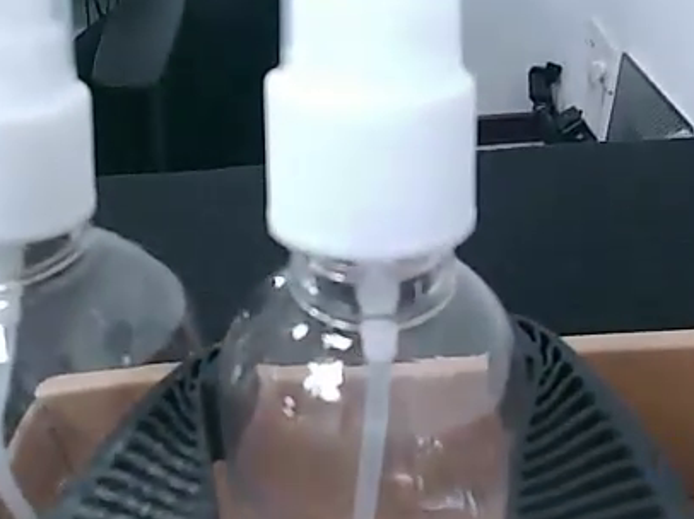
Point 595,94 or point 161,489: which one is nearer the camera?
Point 161,489

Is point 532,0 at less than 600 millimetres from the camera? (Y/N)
N

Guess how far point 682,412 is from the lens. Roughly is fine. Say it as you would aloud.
One hundred sixty-seven millimetres

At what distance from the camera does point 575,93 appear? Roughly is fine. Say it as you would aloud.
One thousand three hundred ninety-six millimetres

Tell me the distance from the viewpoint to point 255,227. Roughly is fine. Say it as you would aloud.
Two hundred seventy-three millimetres

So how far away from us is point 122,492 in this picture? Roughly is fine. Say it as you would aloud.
Ninety-five millimetres

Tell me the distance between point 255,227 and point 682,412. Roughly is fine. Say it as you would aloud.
One hundred fifty-six millimetres

